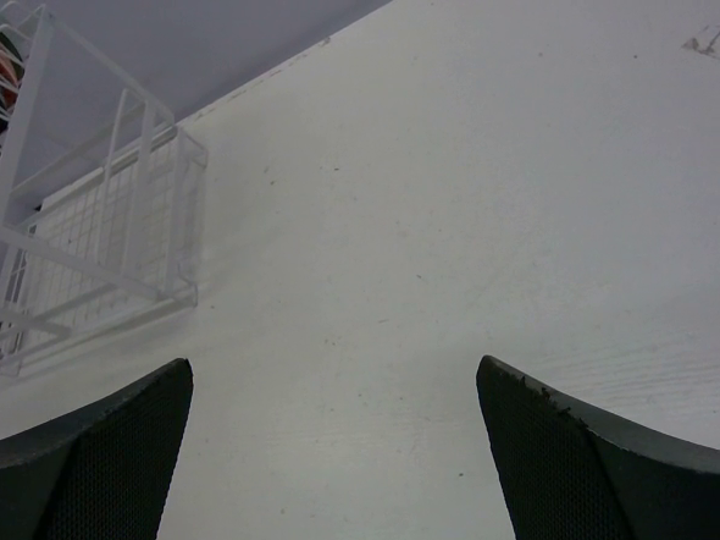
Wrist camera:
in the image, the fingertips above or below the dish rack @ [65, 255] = Below
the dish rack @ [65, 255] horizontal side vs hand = Left
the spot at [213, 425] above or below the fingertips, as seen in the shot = Below
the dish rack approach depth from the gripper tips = 23.7 centimetres
